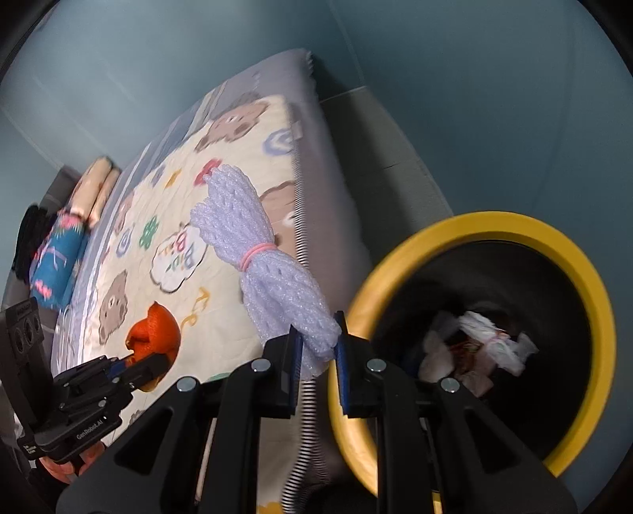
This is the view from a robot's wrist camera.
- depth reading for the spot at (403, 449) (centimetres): 4.2
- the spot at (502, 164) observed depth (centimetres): 33.5
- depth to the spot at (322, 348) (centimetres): 9.3
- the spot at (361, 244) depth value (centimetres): 42.9
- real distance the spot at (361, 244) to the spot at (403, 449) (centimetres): 39.7
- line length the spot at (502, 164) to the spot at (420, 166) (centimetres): 60.4
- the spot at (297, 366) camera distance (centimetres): 8.1
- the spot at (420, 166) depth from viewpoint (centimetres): 89.8
